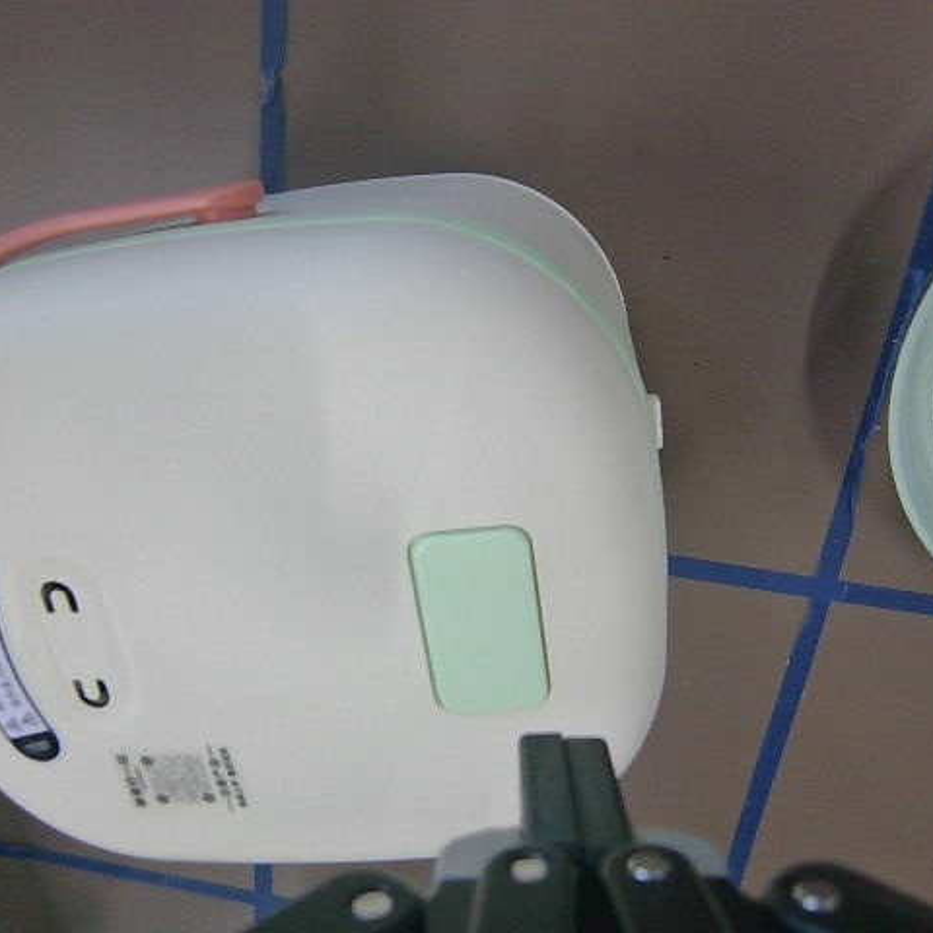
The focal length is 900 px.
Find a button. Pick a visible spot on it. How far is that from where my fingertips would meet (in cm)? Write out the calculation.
Where the fingertips would meet: at (564, 798), depth: about 16.0 cm
Button: at (477, 593), depth: about 18.7 cm
Ahead = object depth - fingertip depth = 18.7 - 16.0 = 2.7 cm
Right of the fingertips: about -1.6 cm
Down from the fingertips: about -3.2 cm
Distance = sqrt(ahead^2 + right^2 + down^2) = sqrt(2.7^2 + (-1.6)^2 + (-3.2)^2) = 4.5 cm
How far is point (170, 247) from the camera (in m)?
0.186
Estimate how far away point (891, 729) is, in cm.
41.0
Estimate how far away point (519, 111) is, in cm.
32.3
